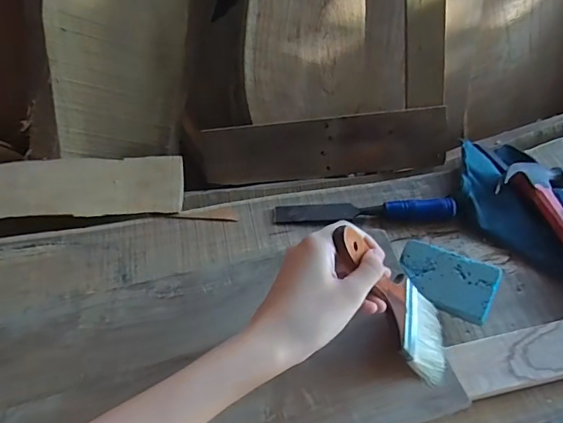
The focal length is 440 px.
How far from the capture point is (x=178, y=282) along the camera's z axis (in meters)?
0.45

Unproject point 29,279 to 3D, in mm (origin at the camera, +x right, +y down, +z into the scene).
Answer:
(-279, 76, 491)

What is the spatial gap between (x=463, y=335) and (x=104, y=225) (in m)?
0.43

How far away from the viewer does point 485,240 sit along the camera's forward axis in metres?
0.54

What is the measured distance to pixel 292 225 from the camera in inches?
21.18

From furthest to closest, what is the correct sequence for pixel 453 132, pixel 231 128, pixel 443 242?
pixel 453 132, pixel 231 128, pixel 443 242

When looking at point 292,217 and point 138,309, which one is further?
point 292,217

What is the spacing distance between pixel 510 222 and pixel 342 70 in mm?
302

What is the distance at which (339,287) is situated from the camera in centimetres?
29.9

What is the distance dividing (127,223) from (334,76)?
0.34m

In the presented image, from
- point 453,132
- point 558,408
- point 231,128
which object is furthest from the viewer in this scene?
point 453,132

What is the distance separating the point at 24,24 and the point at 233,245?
372mm

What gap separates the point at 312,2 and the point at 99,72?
0.29 meters

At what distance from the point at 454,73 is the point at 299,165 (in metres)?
0.32

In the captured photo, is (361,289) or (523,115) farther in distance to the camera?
(523,115)

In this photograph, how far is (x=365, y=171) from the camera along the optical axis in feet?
2.16

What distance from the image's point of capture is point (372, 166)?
2.156 feet

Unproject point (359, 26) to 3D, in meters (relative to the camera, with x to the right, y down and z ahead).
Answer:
(0.107, -0.254, 0.610)

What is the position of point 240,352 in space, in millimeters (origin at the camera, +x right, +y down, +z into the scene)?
(-24, 84, 260)

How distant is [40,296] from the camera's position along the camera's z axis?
0.48 meters

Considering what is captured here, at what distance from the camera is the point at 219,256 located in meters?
0.51

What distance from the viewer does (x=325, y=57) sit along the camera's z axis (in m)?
0.61

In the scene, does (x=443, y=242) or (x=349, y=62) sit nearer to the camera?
(x=443, y=242)
